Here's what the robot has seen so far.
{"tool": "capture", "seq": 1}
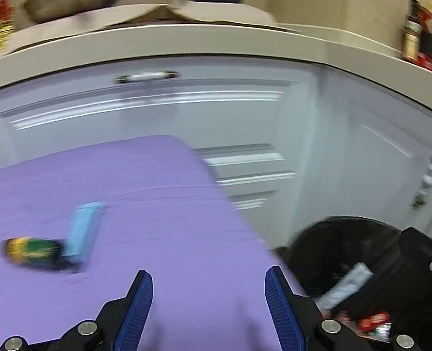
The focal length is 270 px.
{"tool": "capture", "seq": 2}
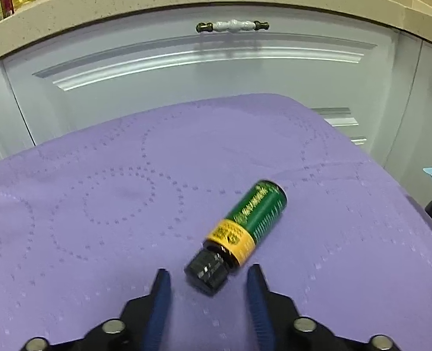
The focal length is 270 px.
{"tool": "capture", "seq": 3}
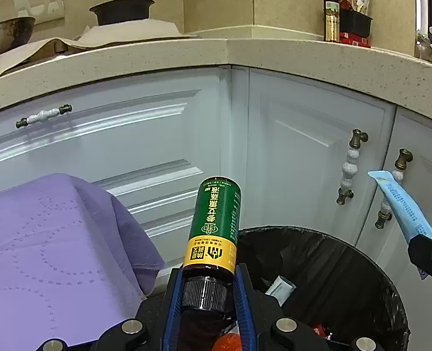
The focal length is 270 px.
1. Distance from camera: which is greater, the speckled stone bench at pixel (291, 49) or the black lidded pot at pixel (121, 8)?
the black lidded pot
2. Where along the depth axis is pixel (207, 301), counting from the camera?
3.9 inches
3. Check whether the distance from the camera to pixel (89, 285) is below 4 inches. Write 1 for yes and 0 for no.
0
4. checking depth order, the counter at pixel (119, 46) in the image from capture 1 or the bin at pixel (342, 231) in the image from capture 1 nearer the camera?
the bin
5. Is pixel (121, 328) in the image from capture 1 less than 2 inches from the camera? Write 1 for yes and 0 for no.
0
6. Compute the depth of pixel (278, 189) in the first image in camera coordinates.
29.8 inches
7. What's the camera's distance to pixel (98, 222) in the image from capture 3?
14.4 inches
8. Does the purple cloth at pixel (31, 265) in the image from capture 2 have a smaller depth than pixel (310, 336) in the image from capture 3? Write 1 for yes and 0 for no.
0
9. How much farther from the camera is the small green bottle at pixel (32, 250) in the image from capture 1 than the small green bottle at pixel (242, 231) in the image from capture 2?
1.3 inches
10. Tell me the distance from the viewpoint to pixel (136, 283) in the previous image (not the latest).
5.2 inches
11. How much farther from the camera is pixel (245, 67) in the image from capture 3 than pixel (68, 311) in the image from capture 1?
15.8 inches
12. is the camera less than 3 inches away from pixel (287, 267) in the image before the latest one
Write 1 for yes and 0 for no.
0
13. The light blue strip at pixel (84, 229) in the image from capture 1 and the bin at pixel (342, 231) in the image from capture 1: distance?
14.0 inches
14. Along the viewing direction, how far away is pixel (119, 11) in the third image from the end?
19.0 inches
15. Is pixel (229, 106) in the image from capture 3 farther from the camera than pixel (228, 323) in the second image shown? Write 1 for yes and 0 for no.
1
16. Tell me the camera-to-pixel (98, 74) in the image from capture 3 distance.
17.5 inches
